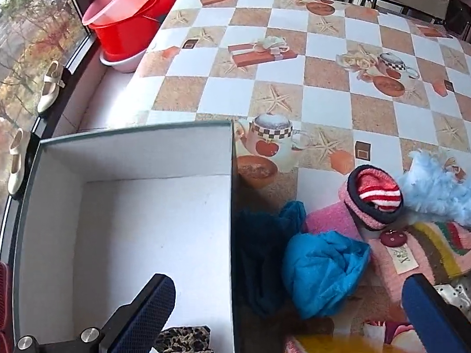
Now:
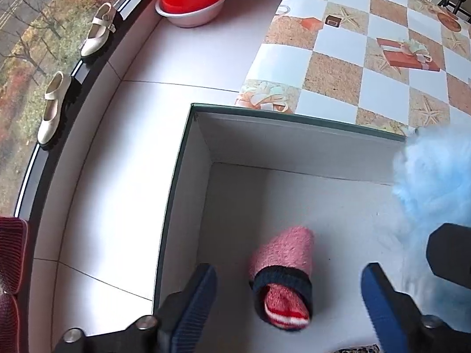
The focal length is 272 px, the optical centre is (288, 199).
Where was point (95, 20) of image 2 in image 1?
[46, 77]
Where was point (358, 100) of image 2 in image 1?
[198, 106]
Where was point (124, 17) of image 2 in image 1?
[72, 72]
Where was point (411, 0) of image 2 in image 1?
[278, 0]
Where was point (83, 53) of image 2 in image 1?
[39, 109]
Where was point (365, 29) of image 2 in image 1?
[218, 42]
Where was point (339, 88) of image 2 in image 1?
[182, 101]
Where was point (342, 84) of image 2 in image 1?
[185, 97]
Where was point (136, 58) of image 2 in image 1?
[88, 107]
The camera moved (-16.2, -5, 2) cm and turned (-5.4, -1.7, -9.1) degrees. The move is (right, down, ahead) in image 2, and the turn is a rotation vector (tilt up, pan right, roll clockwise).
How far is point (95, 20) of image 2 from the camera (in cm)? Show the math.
Same point in image 1: (46, 77)
Lens distortion: too large to triangulate
Estimated depth ≈ 60.7 cm
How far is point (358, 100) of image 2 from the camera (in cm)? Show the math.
Same point in image 1: (198, 106)
Lens distortion: too large to triangulate
Estimated depth ≈ 28.6 cm
